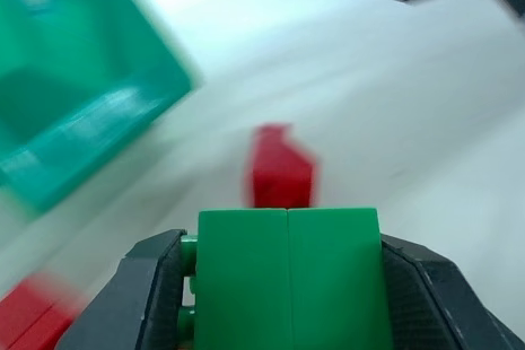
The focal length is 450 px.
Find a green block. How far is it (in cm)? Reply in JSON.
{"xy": [289, 285], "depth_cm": 9.0}
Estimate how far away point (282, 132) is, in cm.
21.7
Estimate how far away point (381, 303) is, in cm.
8.7
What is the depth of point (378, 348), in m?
0.085
